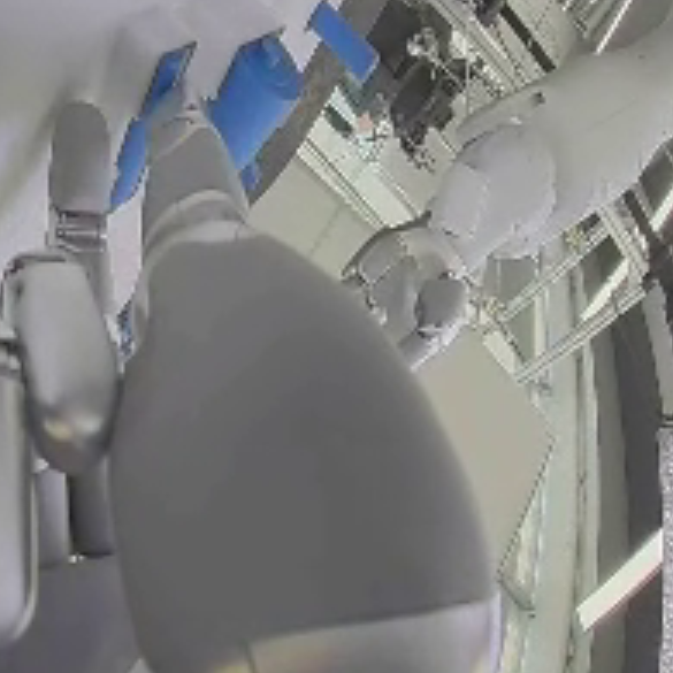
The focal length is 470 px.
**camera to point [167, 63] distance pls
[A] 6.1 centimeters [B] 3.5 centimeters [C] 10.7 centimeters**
[C]

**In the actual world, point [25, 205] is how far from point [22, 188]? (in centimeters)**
0.8 centimeters

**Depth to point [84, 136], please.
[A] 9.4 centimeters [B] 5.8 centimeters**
[A]

